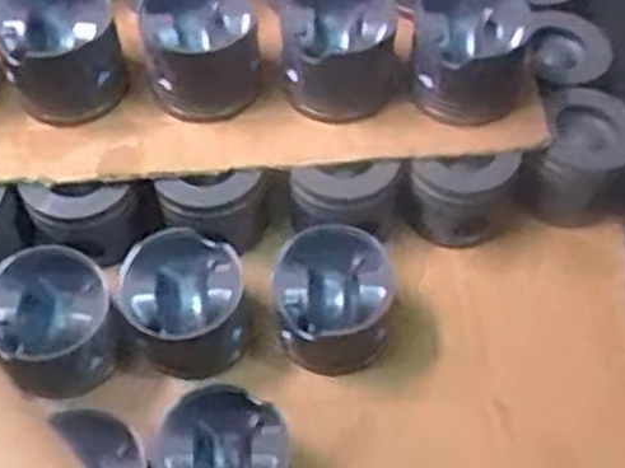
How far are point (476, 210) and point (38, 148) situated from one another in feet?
1.109

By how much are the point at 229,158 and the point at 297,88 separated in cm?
7.7

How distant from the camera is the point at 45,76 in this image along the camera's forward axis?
719 millimetres

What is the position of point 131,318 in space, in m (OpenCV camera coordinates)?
(-0.129, 0.060, 0.655)

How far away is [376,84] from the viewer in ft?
2.316

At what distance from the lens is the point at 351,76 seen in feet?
2.312

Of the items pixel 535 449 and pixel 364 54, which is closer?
pixel 535 449

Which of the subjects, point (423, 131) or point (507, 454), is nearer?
point (507, 454)

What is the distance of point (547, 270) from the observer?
28.04 inches

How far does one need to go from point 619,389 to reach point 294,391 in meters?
0.237

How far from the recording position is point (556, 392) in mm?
646

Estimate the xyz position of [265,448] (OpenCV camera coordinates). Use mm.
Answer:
(-31, 140, 594)

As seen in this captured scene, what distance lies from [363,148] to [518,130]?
12.1 centimetres

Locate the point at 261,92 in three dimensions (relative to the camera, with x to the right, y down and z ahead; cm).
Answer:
(-3.9, -11.0, 71.9)

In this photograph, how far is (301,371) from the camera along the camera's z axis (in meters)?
0.692

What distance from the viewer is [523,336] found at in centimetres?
67.5

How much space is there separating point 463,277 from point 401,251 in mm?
58

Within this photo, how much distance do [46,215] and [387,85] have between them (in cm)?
27.5

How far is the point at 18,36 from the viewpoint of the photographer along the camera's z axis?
684 millimetres

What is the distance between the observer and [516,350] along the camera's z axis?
2.199 ft
